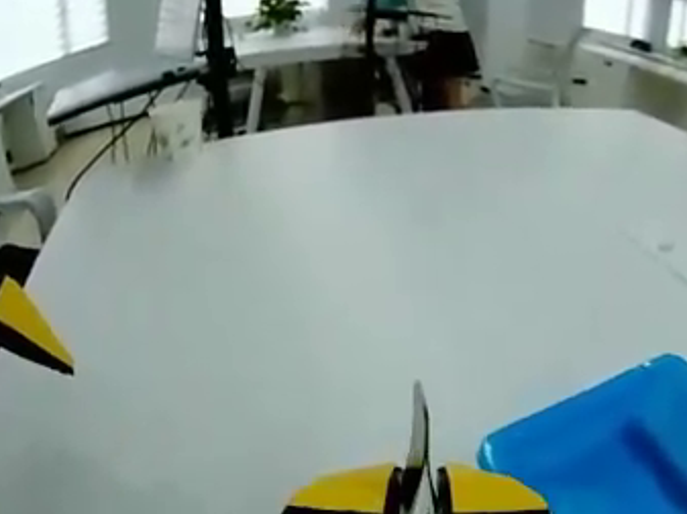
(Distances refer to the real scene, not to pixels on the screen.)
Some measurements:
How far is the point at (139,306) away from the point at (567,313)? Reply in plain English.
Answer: Straight-line distance, the point at (139,306) to the point at (567,313): 318 mm.
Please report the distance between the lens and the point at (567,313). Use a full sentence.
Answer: In camera coordinates, the point at (567,313) has a depth of 275 mm.
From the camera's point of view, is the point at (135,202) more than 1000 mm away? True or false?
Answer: false
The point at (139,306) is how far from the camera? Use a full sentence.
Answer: The z-distance from the camera to the point at (139,306) is 307 mm.
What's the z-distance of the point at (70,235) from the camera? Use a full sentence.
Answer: Relative to the camera, the point at (70,235) sits at a depth of 409 mm.
